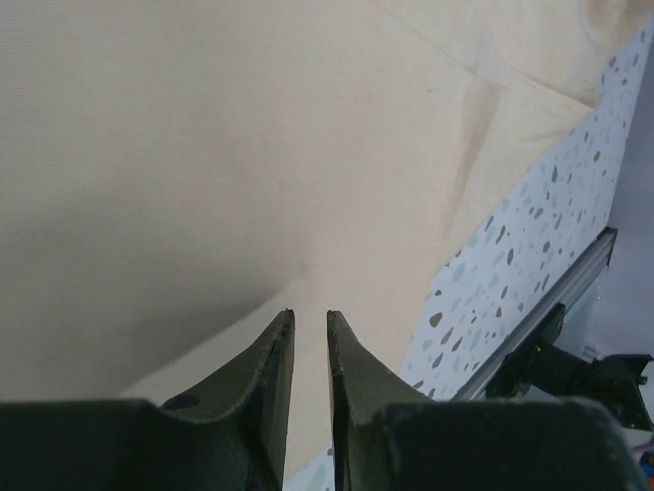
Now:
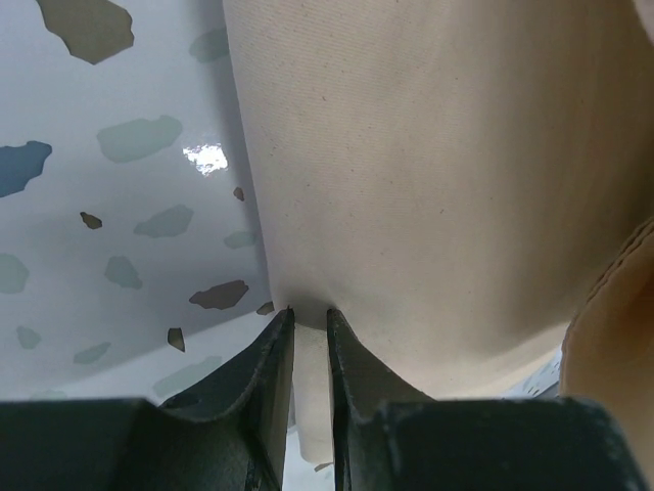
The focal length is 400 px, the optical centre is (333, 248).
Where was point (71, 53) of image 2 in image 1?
out of view
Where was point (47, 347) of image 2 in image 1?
out of view
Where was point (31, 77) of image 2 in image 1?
out of view
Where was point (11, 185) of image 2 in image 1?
out of view
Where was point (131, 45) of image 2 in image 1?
out of view
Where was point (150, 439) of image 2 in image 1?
on the gripper
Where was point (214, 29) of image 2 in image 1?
out of view
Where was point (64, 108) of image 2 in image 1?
out of view
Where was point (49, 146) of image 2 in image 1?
out of view
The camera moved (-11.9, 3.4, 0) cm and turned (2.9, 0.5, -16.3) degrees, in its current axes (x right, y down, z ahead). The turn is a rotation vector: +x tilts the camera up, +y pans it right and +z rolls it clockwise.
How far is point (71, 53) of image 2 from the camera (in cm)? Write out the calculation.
In image 1: out of view, so can't triangulate
Depth ~ 8.8 cm
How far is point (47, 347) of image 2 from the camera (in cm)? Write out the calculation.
In image 1: out of view, so can't triangulate
Depth ~ 11.7 cm
